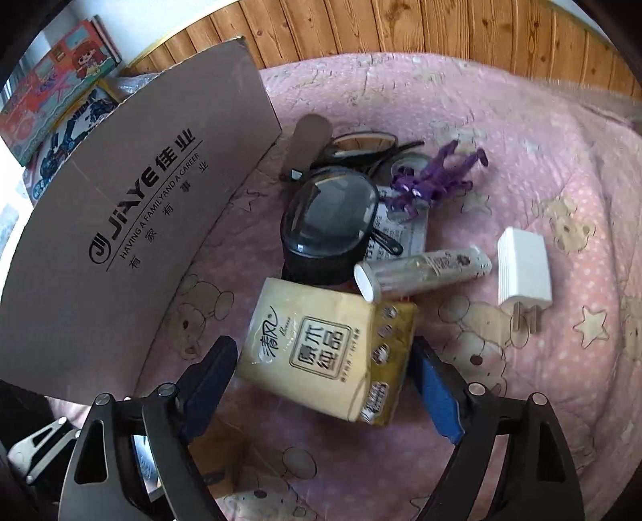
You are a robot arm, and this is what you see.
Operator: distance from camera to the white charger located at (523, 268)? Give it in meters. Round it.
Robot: 0.10 m
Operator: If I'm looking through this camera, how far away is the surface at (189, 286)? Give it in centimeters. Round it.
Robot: 16 cm
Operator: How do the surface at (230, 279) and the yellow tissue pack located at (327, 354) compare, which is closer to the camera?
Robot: the yellow tissue pack located at (327, 354)
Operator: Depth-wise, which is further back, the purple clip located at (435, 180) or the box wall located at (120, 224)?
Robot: the purple clip
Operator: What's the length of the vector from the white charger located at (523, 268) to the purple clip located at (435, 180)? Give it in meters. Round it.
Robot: 0.08 m
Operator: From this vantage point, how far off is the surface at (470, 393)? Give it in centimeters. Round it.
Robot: 7 cm
